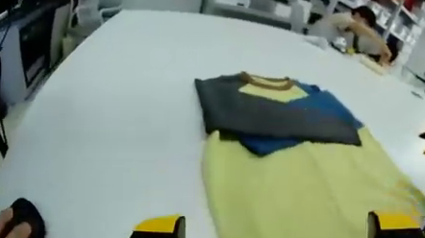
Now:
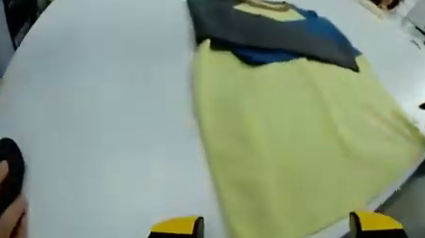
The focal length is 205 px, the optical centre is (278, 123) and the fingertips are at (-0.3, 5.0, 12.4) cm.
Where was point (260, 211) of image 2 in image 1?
out of view
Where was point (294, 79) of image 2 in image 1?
[299, 165]
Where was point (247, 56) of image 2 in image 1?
[254, 145]
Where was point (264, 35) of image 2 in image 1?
[270, 121]
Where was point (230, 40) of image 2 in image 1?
[237, 130]
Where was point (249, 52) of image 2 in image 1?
[256, 141]
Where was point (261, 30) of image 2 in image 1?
[266, 116]
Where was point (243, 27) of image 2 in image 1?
[249, 114]
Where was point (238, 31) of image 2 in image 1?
[245, 119]
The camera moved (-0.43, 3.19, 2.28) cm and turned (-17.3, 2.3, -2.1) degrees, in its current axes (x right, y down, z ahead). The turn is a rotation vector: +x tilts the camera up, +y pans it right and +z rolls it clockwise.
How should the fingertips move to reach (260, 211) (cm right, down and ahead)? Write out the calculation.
Match in image 1: out of view, so can't triangulate
Estimated depth ≈ 15.2 cm
Right of the camera ≈ -1.4 cm
Down from the camera ≈ 7.1 cm
From the fingertips = (right, down, depth) - fingertips = (-1.4, 7.1, 15.2) - (-0.3, 5.0, 12.4) = (-1.1, 2.1, 2.8) cm
Between the fingers? no
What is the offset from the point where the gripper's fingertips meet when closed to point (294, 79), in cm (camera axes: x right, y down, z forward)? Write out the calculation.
Match in image 1: (299, 165)
Lens distortion: too large to triangulate
Estimated depth ≈ 26.4 cm
Right of the camera ≈ 2.2 cm
Down from the camera ≈ -5.8 cm
From the fingertips = (right, down, depth) - fingertips = (2.2, -5.8, 26.4) - (-0.3, 5.0, 12.4) = (2.5, -10.8, 14.0) cm
Between the fingers? no
